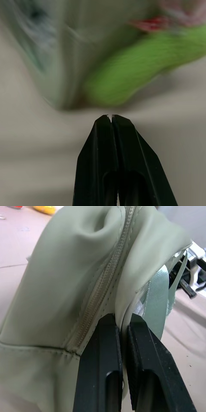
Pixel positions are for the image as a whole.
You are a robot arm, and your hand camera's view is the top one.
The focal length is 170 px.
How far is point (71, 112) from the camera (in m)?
0.111
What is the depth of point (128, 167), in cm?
5.8
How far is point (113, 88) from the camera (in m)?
0.093
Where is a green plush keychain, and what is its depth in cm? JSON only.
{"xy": [147, 64], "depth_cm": 8.9}
